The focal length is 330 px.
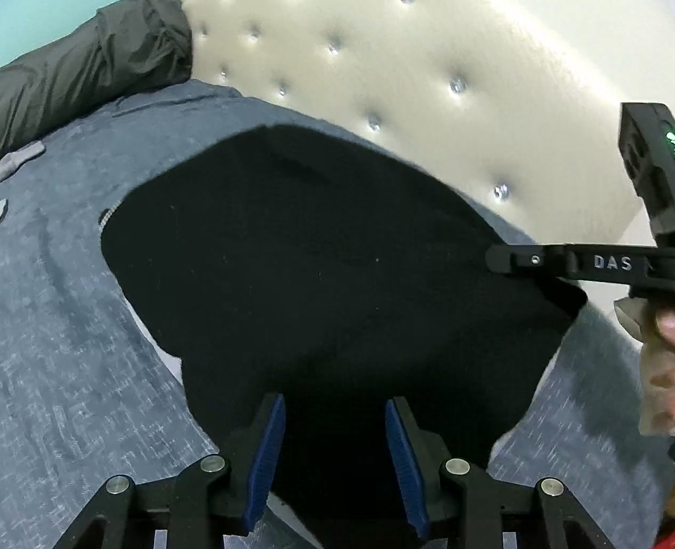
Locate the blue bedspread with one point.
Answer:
(25, 358)

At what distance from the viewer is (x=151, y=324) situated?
0.513ft

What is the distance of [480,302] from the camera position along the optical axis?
0.17 meters

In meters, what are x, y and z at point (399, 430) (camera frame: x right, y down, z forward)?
(0.019, 0.046, 0.089)

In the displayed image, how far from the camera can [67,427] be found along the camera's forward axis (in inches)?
6.10

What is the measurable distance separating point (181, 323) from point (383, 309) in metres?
0.10

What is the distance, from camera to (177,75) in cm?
60.0

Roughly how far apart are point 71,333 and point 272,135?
23.5 centimetres

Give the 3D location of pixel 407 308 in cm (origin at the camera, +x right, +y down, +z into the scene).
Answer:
(3.4, 1.6, 15.7)

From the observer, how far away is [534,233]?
0.34 meters

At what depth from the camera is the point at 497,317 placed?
0.17m

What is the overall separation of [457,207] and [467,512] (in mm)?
206

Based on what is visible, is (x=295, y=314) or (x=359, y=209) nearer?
(x=295, y=314)

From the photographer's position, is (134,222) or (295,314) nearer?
(295,314)

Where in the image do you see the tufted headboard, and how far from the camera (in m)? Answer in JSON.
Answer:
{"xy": [439, 49], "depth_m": 0.306}

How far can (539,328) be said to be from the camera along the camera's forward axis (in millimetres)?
170

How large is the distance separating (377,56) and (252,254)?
35.3cm

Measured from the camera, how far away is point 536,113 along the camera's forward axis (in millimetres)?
273
